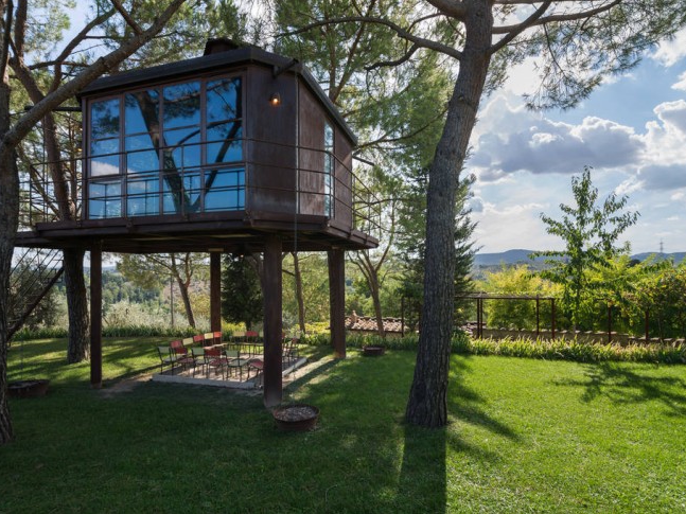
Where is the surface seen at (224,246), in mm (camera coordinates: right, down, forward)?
(-3659, -326, 12269)

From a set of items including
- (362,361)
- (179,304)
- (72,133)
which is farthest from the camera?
(179,304)

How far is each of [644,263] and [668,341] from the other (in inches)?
105

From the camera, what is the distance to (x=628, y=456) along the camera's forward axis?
5572mm

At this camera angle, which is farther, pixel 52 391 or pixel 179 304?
pixel 179 304

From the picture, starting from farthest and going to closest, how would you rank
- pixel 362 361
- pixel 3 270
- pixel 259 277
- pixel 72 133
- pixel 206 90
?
pixel 259 277, pixel 72 133, pixel 362 361, pixel 206 90, pixel 3 270

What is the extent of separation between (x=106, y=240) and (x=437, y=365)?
8202mm

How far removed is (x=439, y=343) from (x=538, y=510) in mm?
2559

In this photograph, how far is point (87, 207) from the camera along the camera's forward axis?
897 centimetres

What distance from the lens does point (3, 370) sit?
6122 mm

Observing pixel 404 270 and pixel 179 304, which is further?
pixel 179 304

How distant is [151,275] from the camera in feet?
76.2

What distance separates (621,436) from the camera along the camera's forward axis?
6.23 meters

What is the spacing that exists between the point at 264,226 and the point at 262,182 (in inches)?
45.2

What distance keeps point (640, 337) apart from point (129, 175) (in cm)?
1574

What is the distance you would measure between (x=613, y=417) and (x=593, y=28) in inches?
307

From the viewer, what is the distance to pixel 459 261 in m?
20.7

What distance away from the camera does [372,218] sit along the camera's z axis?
18.7 m

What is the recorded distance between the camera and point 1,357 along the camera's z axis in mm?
6067

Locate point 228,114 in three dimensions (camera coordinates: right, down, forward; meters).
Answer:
(-2.32, -2.87, 8.05)

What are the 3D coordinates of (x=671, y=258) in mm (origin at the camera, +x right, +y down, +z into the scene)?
(10734, 35, 13022)

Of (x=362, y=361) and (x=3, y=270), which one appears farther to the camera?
(x=362, y=361)

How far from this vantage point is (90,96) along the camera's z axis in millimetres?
9055
